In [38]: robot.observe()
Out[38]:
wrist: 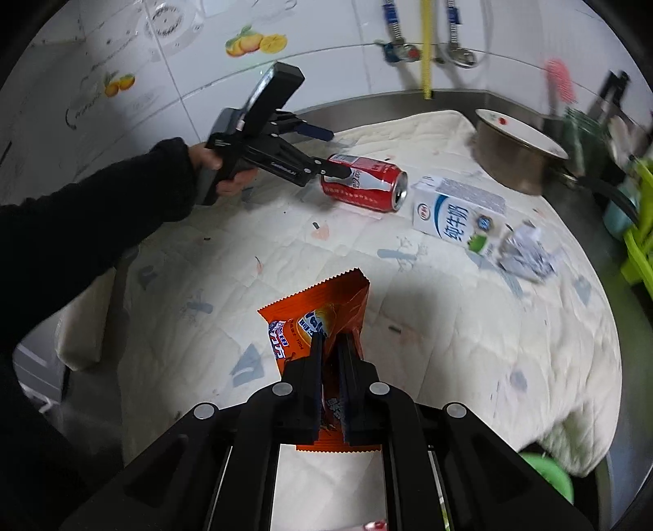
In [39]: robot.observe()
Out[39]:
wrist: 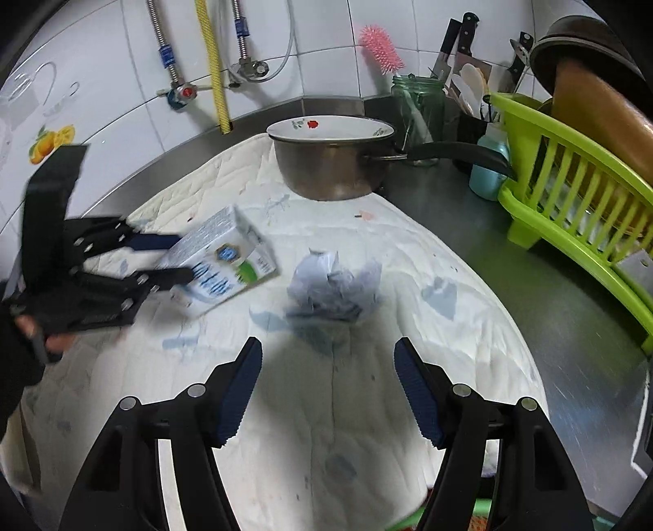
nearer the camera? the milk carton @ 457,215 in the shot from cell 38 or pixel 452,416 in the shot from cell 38 pixel 452,416 in the shot from cell 38
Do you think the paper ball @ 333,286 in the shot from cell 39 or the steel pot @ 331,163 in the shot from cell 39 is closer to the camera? the paper ball
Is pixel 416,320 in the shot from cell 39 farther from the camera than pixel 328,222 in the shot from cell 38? no
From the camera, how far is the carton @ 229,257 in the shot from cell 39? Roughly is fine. approximately 201 mm
